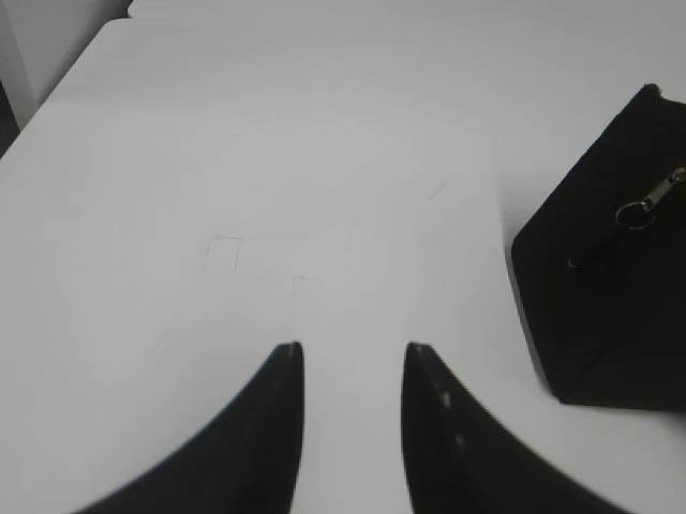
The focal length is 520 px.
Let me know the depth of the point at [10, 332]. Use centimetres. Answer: about 31.6 centimetres
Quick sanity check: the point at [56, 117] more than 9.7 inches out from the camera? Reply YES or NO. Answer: YES
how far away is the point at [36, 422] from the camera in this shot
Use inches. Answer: about 11.1 inches
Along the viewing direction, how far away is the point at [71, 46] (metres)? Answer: about 0.504 metres
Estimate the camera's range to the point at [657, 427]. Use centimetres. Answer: about 31.3 centimetres
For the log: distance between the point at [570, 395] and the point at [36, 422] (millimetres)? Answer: about 299 millimetres
